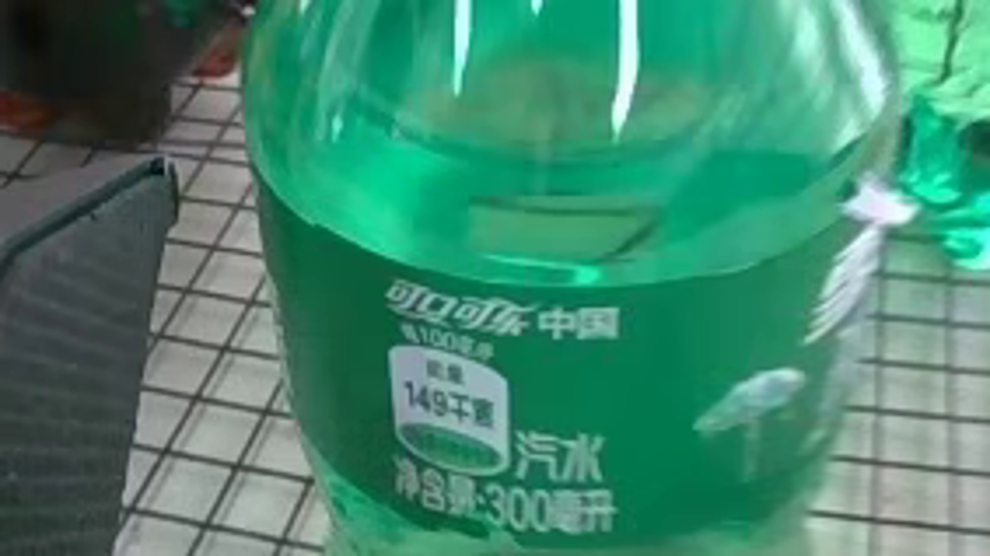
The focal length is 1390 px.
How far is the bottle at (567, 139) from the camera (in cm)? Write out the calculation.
Actual span ≈ 5.8 cm
Opposite edges: (261, 183), (891, 93)
Span in pixels = √((891 - 261)² + (183 - 93)²) = 636 px
Distance = focal length × actual span / span in pixels = 1390 × 5.8 / 636 = 12.7 cm
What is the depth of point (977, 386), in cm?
24.7
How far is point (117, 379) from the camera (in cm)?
8.9
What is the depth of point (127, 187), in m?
0.095
